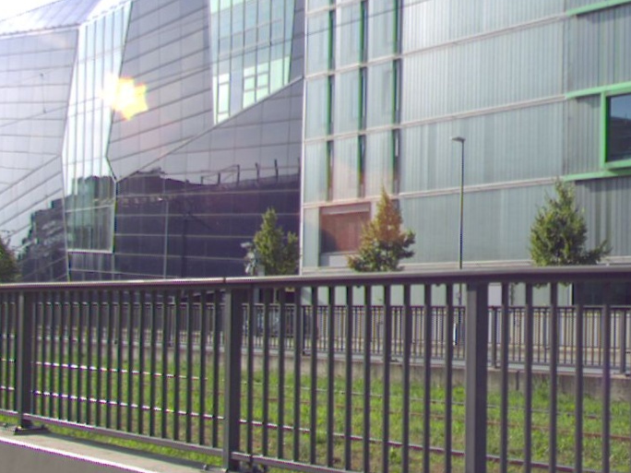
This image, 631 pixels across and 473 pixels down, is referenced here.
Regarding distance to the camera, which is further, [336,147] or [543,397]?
[336,147]

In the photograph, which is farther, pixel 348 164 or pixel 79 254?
pixel 79 254

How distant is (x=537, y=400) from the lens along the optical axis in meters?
12.9

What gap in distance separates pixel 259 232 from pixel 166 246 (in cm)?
984

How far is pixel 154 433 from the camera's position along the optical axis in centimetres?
975

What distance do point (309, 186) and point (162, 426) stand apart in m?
43.6

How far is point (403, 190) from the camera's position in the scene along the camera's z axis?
157 feet

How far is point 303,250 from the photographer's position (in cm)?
5381

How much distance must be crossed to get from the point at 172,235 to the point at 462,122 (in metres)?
26.2

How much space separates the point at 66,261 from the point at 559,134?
46781mm

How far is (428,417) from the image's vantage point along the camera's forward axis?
1165 centimetres

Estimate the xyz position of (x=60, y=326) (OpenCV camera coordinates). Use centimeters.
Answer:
(-164, 59, 637)

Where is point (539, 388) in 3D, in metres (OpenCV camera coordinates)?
(3.40, 2.25, 13.62)

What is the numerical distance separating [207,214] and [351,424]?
52.0 meters

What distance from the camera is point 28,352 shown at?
660cm

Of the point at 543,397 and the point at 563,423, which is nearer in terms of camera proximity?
the point at 563,423

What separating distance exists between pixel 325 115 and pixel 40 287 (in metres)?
47.1

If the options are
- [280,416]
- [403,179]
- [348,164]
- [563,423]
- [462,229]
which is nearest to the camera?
[563,423]

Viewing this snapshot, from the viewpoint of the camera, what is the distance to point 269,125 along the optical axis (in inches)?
2254

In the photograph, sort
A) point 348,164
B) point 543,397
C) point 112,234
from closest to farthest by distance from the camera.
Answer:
point 543,397
point 348,164
point 112,234

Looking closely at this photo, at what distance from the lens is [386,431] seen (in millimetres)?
9894

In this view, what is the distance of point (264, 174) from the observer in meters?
56.8

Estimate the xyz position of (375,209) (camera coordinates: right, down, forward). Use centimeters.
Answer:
(329, -137, 4929)
